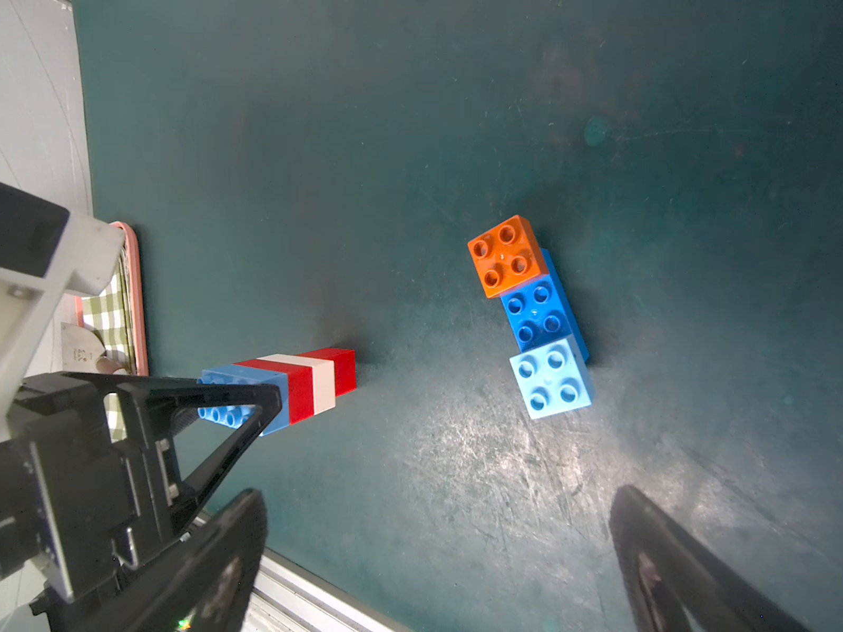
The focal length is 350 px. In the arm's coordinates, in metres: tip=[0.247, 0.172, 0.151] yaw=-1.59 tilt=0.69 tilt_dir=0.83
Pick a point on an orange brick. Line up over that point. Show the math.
Orange brick: at (508, 257)
Spot straight below the gripper: (531, 413)
Gap right in the image ≈ -0.013 m
Gap up in the image ≈ 0.076 m
Image right, in the arm's axes = (cos(yaw), sin(yaw)) = (cos(-1.59), sin(-1.59)) = (-0.019, -1.000)
Image up, in the arm's axes = (-sin(yaw), cos(yaw)) = (1.000, -0.019)
Move = gap right × image right + gap up × image up = -0.013 × (-0.019, -1.000) + 0.076 × (1.000, -0.019) = (0.076, 0.012) m
New position = tip + move = (0.247, 0.172) + (0.076, 0.012) = (0.323, 0.184) m
Distance to move = √(0.076² + 0.012²) = 0.077 m
Lined up to begin with (within 0.02 m)? 0.077 ≥ 0.02, so no
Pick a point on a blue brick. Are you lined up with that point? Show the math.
Blue brick: at (550, 372)
Spot straight below the gripper: (531, 413)
Gap right in the image ≈ 0.009 m
Gap up in the image ≈ 0.021 m
Image right, in the arm's axes = (cos(yaw), sin(yaw)) = (cos(-1.59), sin(-1.59)) = (-0.019, -1.000)
Image up, in the arm's axes = (-sin(yaw), cos(yaw)) = (1.000, -0.019)
Move = gap right × image right + gap up × image up = 0.009 × (-0.019, -1.000) + 0.021 × (1.000, -0.019) = (0.021, -0.009) m
New position = tip + move = (0.247, 0.172) + (0.021, -0.009) = (0.268, 0.163) m
Distance to move = √(0.021² + (-0.009)²) = 0.023 m
Lined up (within 0.02 m)? 0.023 ≥ 0.02, so no
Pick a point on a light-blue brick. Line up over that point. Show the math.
Light-blue brick: at (230, 415)
Spot straight below the gripper: (531, 413)
Gap right in the image ≈ -0.155 m
Gap up in the image ≈ -0.010 m
Image right, in the arm's axes = (cos(yaw), sin(yaw)) = (cos(-1.59), sin(-1.59)) = (-0.019, -1.000)
Image up, in the arm's axes = (-sin(yaw), cos(yaw)) = (1.000, -0.019)
Move = gap right × image right + gap up × image up = -0.155 × (-0.019, -1.000) + (-0.010) × (1.000, -0.019) = (-0.007, 0.155) m
New position = tip + move = (0.247, 0.172) + (-0.007, 0.155) = (0.240, 0.327) m
Distance to move = √((-0.007)² + 0.155²) = 0.155 m
Lined up to begin with (within 0.02 m)? 0.155 ≥ 0.02, so no
